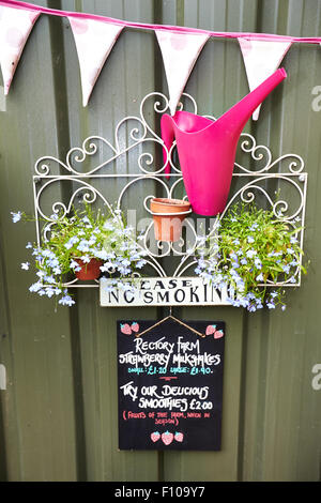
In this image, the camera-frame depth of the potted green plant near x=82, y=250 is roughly 915 millimetres.
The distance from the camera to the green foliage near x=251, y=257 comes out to 906 millimetres.
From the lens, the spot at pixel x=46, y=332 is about 1089 millimetres away.
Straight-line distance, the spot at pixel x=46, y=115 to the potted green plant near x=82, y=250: 358 millimetres.
